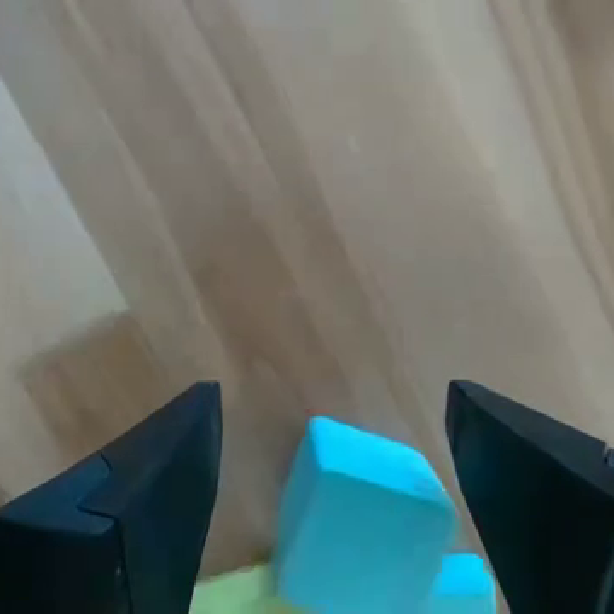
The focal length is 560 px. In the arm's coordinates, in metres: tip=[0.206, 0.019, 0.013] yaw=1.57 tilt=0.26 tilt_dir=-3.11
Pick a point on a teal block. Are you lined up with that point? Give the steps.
Teal block: pixel (367, 519)
Going straight down, the gripper lands at: (334, 377)
Gap right in the image ~ 0.005 m
Gap up in the image ~ -0.020 m
Image right, in the arm's axes = (cos(yaw), sin(yaw)) = (cos(1.57), sin(1.57)) = (0.001, 1.000)
Image up, in the arm's axes = (-sin(yaw), cos(yaw)) = (-1.000, 0.001)
Move = gap right * image right + gap up * image up = 0.005 * (0.001, 1.000) + (-0.020) * (-1.000, 0.001) = (0.020, 0.005) m
Goal = tip + move = (0.206, 0.019) + (0.020, 0.005) = (0.226, 0.024) m
Distance to move = sqrt(0.020**2 + 0.005**2) = 0.021 m
Lined up (within 0.02 m)? 0.021 >= 0.02, so no
